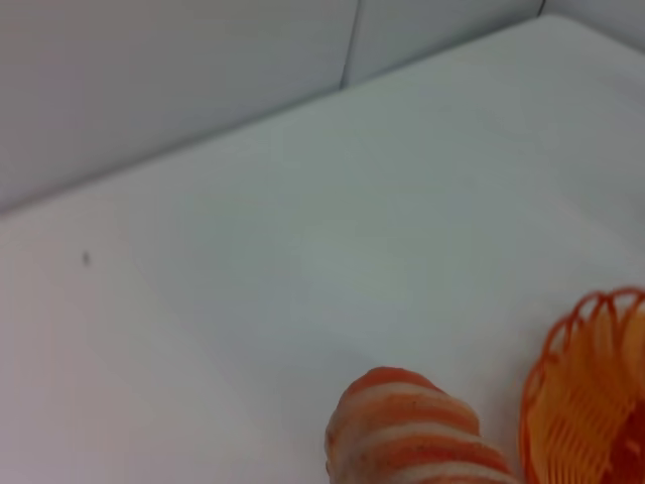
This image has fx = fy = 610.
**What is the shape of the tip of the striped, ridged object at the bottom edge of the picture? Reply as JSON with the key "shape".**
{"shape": "rounded"}

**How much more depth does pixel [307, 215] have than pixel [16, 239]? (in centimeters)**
Estimated 5.9 centimeters.

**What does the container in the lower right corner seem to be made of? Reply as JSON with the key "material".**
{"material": "plastic"}

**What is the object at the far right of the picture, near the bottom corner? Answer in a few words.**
An orange woven-style basket

